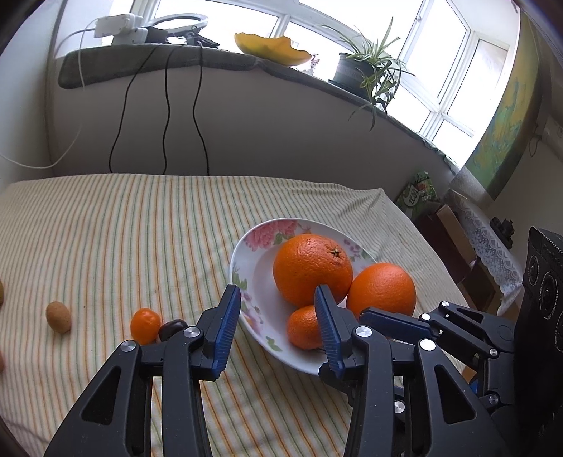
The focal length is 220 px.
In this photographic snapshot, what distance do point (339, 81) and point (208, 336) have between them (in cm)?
66.3

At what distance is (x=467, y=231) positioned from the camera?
2.988 feet

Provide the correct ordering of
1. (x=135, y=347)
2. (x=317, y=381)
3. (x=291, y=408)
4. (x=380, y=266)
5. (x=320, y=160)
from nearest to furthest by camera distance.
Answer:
(x=135, y=347) < (x=291, y=408) < (x=317, y=381) < (x=380, y=266) < (x=320, y=160)

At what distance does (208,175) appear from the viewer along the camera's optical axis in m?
0.509

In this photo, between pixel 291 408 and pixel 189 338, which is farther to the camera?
pixel 291 408

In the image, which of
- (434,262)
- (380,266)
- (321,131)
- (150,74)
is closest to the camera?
(380,266)

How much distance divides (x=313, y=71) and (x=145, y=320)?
49.73 inches

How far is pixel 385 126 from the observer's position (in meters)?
0.567

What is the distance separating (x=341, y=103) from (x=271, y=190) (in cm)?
32.7

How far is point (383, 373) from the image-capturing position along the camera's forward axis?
5.5cm

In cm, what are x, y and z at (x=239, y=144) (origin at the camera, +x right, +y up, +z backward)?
(-9.6, 19.3, -47.3)

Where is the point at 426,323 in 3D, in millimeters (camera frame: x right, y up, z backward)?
(98, -63, -115)

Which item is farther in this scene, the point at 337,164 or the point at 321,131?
the point at 337,164

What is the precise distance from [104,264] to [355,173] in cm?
68.7

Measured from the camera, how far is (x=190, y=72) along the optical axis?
31.0 cm

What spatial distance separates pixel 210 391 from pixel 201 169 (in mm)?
467

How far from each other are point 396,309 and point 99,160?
0.554m

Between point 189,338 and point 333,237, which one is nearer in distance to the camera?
point 189,338

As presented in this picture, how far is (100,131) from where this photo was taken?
0.980ft

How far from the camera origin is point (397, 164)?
70.2 centimetres

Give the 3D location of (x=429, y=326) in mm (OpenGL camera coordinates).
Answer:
(100, -65, -113)

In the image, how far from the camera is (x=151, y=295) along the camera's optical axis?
16.5cm

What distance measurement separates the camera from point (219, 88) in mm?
360
